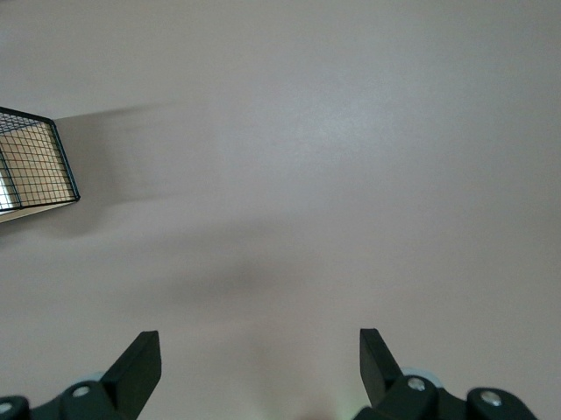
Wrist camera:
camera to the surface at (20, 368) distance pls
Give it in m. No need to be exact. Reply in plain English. 0.70 meters from the camera.
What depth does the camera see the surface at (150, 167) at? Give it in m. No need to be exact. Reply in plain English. Roughly 0.64 meters from the viewpoint.
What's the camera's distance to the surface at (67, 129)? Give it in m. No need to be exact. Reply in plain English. Roughly 0.63 meters from the viewpoint.
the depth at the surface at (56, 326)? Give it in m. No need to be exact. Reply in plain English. I'd say 0.69 meters.
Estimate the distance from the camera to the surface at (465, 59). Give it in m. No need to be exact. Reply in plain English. Roughly 0.60 meters.
